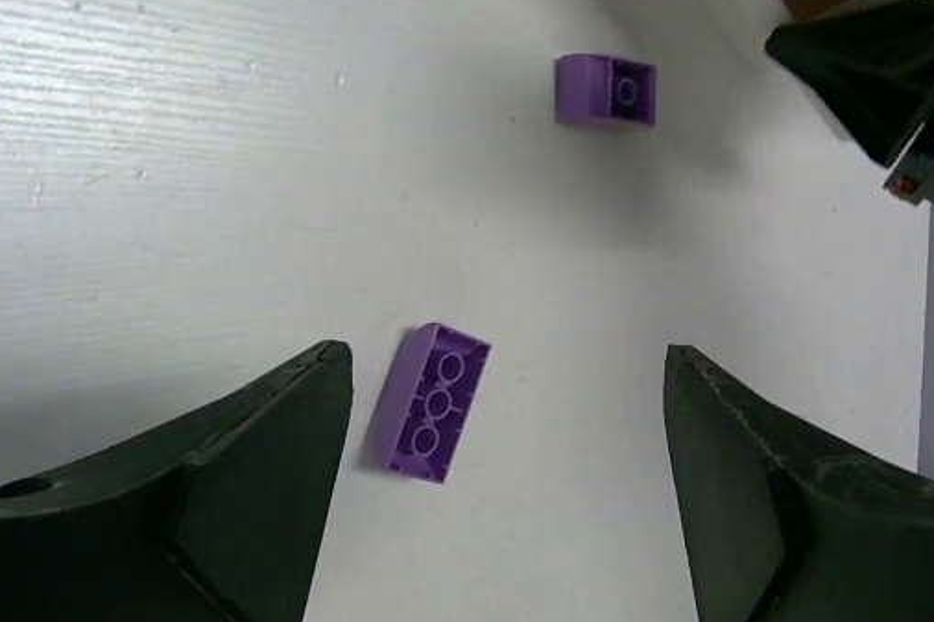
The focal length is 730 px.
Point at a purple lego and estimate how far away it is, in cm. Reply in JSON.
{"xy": [436, 371], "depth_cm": 30.3}
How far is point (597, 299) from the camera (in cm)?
39.3
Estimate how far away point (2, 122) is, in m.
0.22
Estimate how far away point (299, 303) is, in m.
0.28
